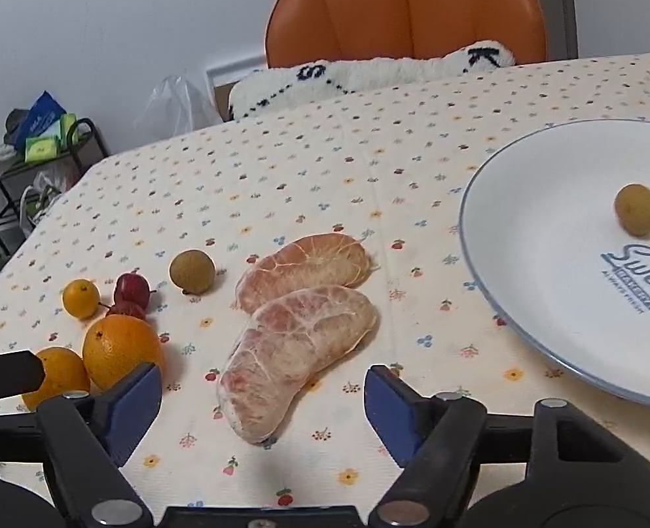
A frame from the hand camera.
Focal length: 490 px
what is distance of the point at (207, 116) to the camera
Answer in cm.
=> 156.9 cm
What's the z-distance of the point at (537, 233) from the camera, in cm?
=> 24.2 cm
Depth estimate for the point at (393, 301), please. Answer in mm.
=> 245 mm
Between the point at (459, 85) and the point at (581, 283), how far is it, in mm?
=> 297 mm
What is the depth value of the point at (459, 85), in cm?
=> 44.9 cm
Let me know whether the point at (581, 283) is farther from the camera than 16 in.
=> No
